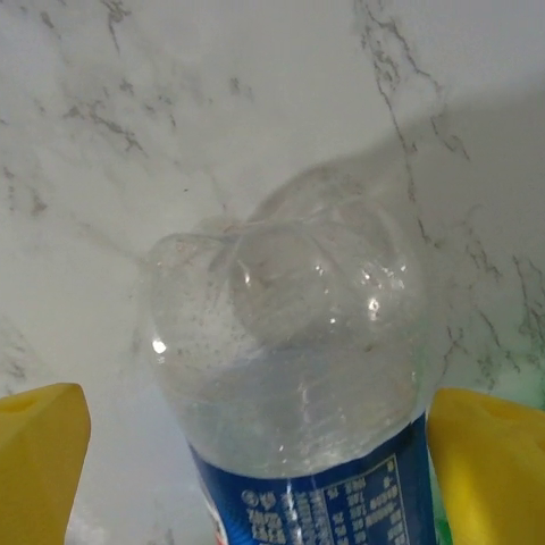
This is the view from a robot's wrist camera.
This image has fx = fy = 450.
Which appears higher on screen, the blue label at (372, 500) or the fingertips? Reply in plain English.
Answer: In the photo, the fingertips appear higher than the blue label at (372, 500).
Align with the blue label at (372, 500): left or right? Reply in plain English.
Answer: right
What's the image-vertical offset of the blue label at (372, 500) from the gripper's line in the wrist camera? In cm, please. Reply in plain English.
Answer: Go 0.7 centimetres down.
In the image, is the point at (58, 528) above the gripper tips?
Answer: No.
